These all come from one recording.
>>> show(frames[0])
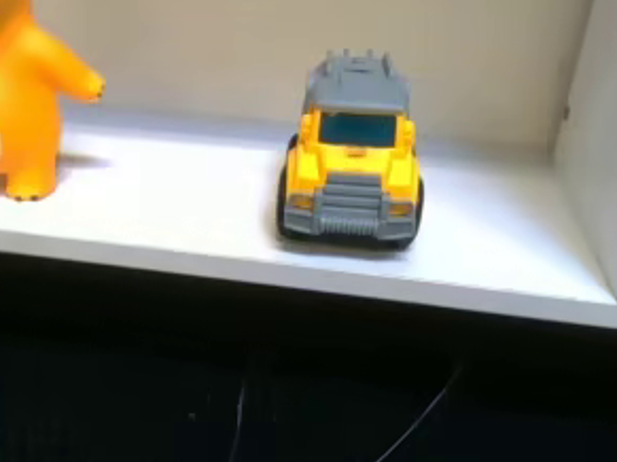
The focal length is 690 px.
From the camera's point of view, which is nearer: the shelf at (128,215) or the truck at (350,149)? the truck
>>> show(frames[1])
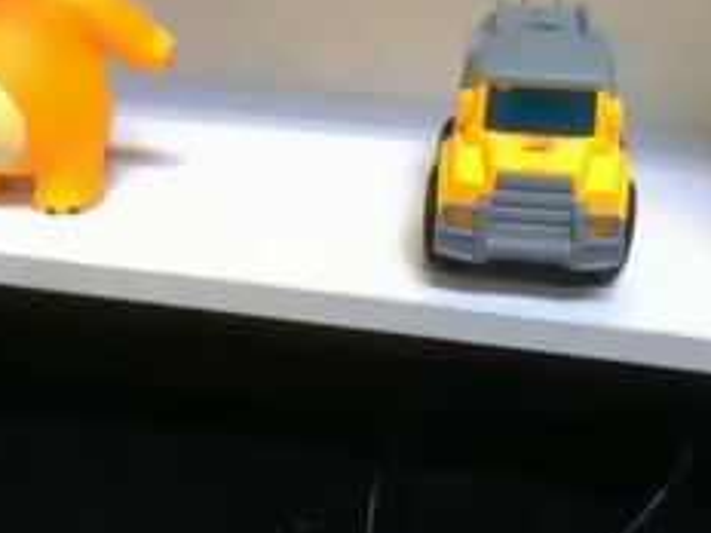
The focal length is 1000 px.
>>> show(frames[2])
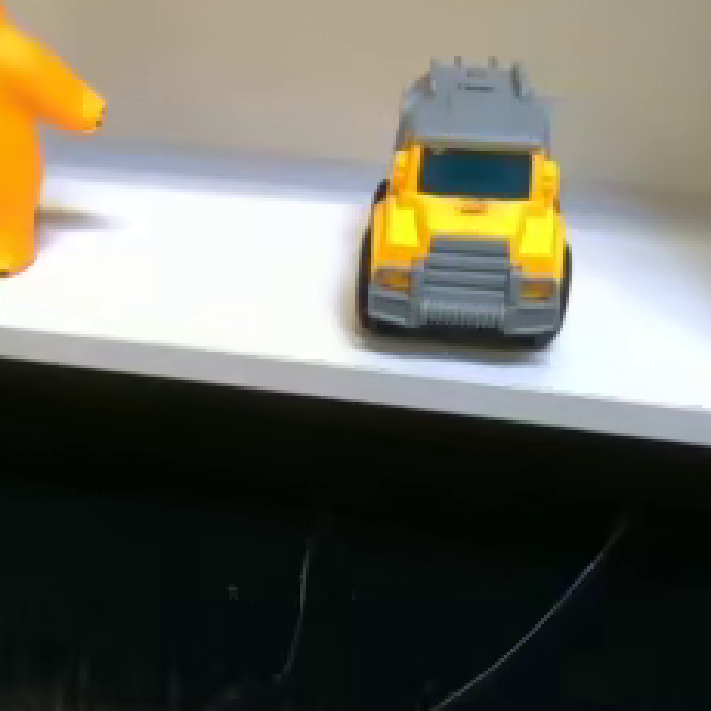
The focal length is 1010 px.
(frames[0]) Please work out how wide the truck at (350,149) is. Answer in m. about 0.054 m
